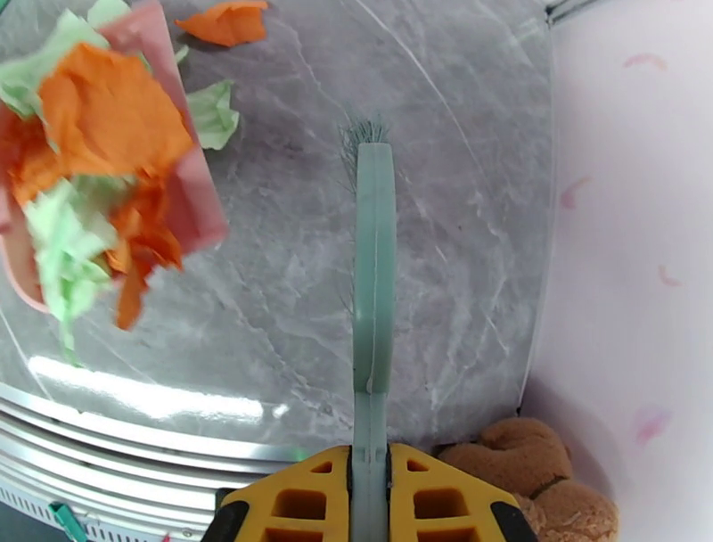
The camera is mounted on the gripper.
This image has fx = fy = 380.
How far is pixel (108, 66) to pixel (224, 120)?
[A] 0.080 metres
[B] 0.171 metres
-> [B]
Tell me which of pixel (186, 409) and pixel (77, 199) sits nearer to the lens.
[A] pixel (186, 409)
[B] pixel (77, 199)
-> [B]
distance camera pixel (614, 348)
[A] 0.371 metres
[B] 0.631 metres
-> [A]
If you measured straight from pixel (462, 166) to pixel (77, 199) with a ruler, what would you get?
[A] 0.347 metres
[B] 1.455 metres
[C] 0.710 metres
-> [A]
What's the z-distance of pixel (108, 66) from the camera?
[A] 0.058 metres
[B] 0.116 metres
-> [B]
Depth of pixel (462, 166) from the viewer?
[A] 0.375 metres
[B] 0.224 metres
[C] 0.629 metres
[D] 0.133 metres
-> [A]
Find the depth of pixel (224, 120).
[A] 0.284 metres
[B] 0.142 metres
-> [A]
